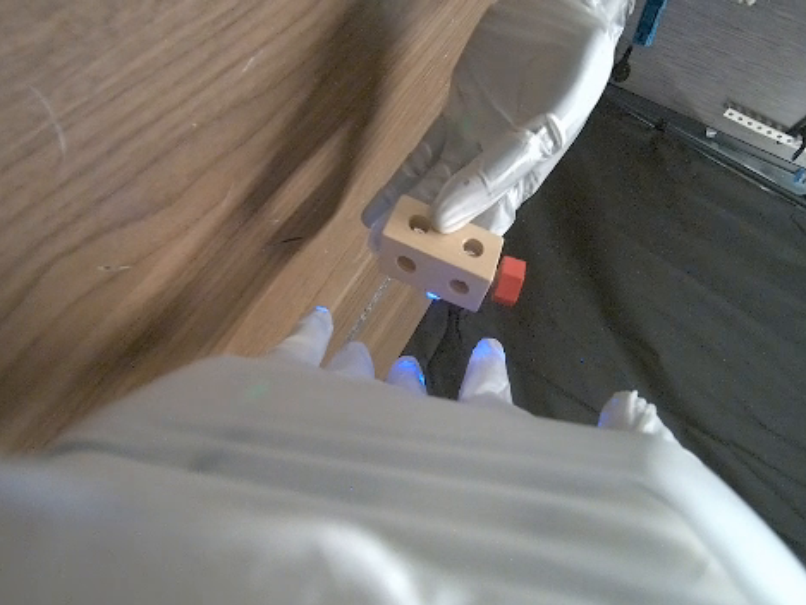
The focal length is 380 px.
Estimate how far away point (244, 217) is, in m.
0.223
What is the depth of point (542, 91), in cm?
20.5
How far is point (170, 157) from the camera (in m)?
0.169
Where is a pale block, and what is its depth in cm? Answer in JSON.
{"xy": [437, 253], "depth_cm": 20.5}
